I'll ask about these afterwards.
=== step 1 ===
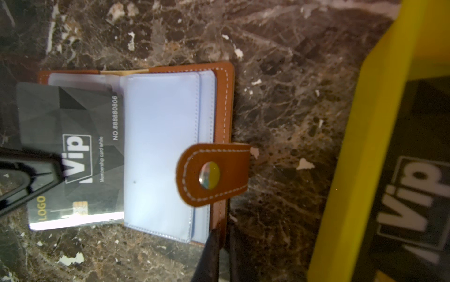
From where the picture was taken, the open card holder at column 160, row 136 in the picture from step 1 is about 101 millimeters away.
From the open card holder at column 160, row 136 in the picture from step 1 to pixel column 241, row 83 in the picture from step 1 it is 59 millimeters.
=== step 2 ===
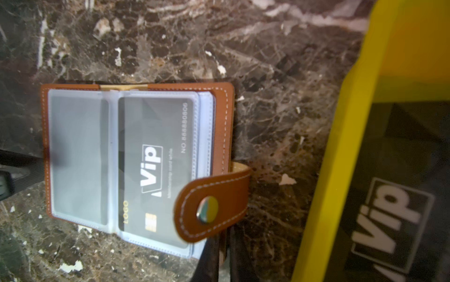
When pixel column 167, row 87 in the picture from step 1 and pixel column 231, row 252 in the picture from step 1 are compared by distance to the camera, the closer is pixel column 231, row 252 in the picture from step 1.
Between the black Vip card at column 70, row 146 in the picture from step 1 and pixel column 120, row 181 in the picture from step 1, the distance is 36 millimeters.
